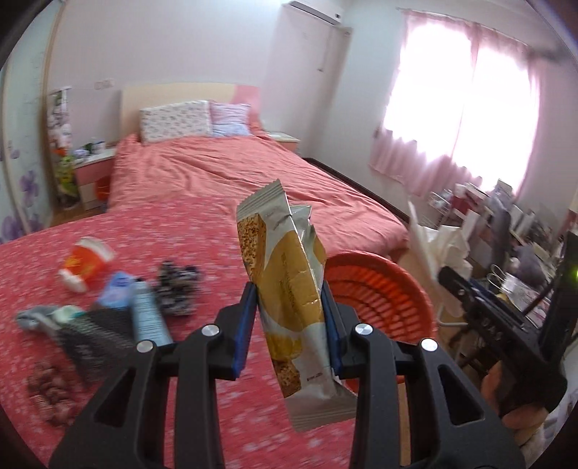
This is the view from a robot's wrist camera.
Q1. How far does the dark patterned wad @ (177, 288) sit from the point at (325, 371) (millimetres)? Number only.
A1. 224

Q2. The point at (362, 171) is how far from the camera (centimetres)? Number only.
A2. 262.4

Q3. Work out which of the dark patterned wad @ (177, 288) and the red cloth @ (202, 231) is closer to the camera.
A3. dark patterned wad

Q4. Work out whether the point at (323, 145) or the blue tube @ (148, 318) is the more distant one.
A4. point at (323, 145)

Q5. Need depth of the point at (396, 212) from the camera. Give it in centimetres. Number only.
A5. 239.2

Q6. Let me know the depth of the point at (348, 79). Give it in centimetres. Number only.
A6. 233.1

